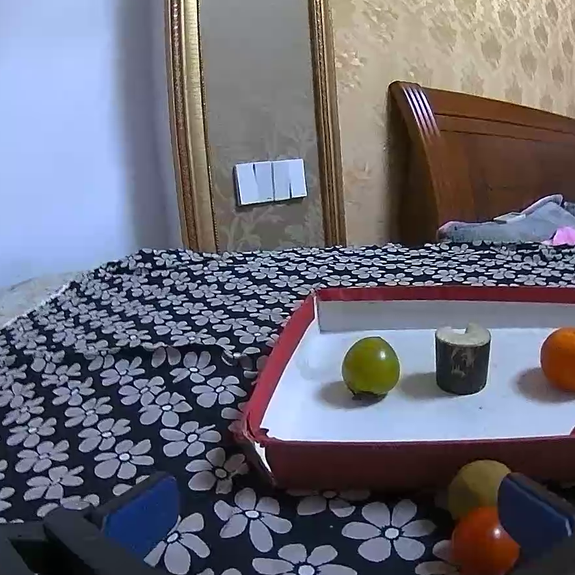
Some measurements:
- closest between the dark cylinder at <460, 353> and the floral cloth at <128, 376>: dark cylinder
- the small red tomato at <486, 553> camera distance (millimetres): 156
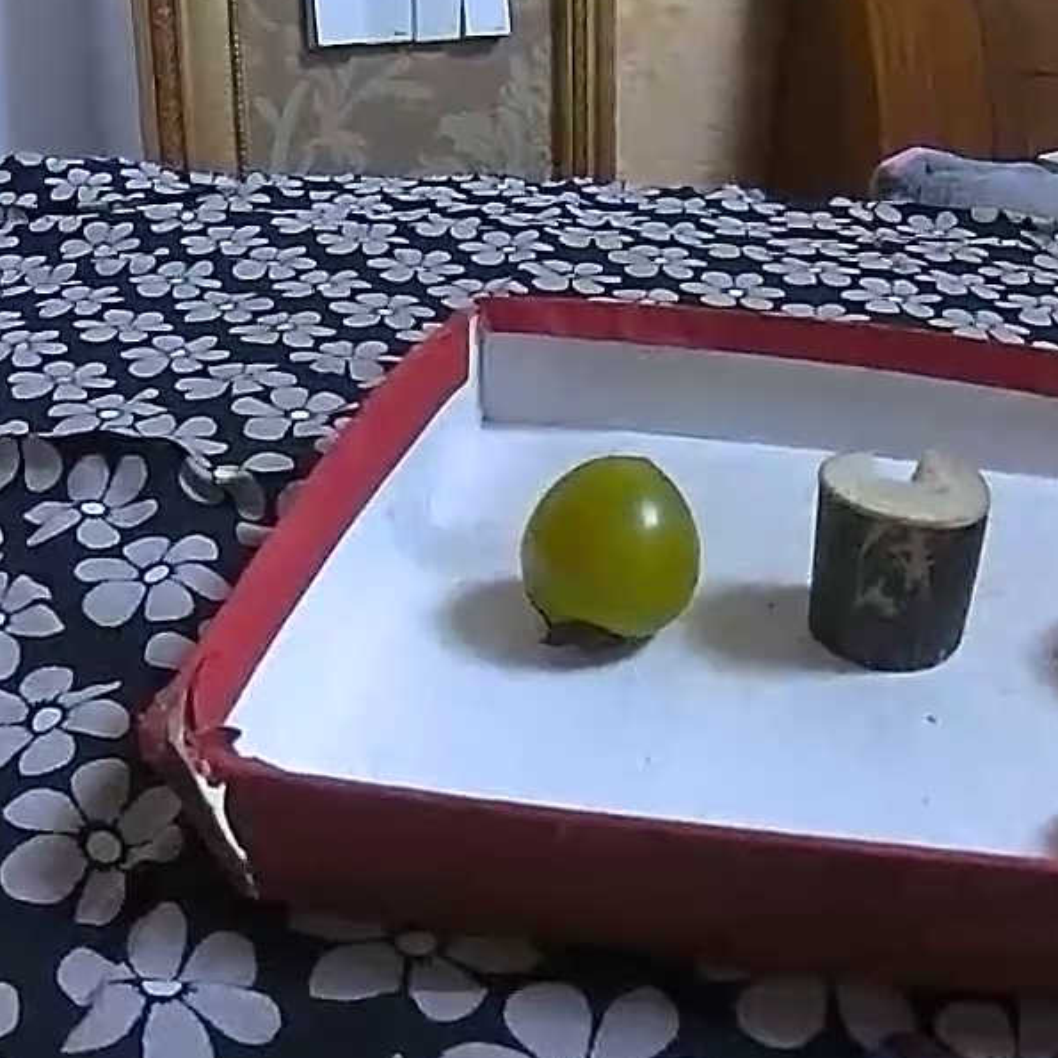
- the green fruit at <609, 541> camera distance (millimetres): 243
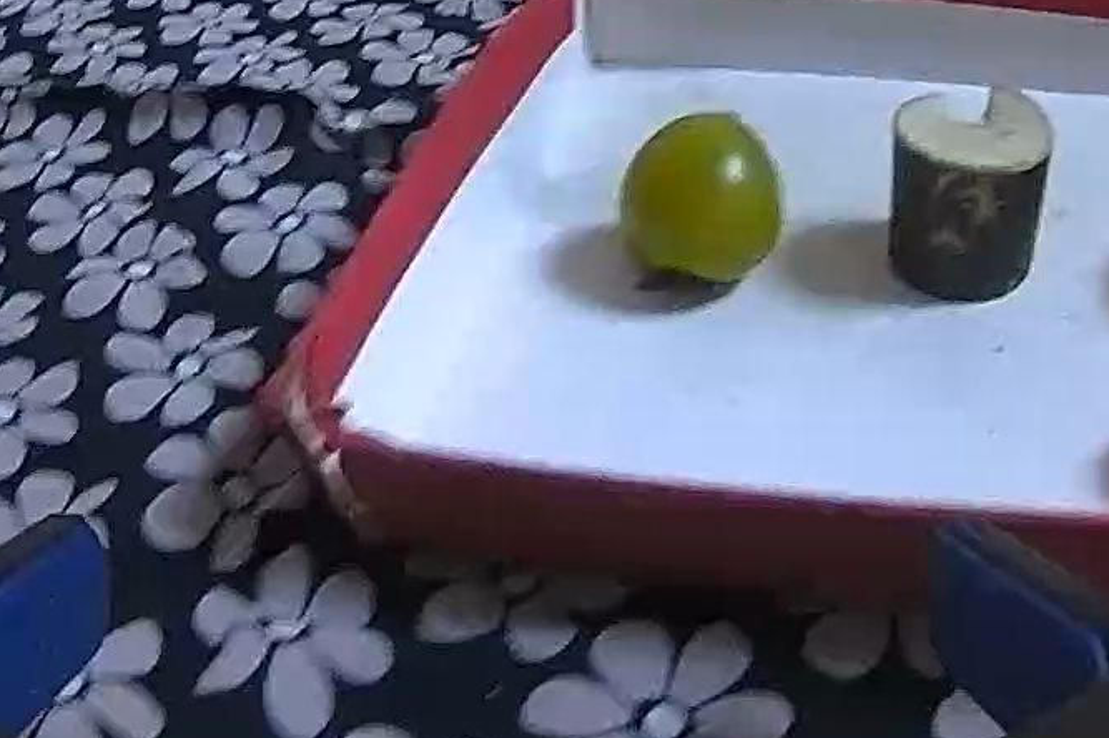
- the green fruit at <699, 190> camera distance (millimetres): 248
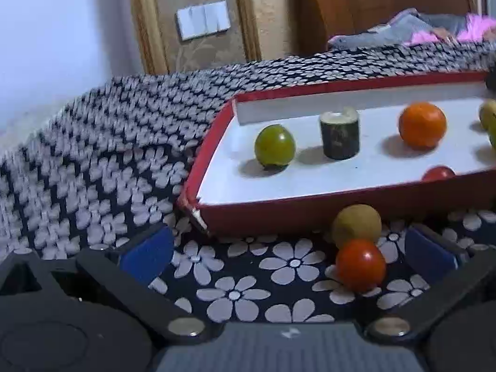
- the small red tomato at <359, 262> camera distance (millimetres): 163
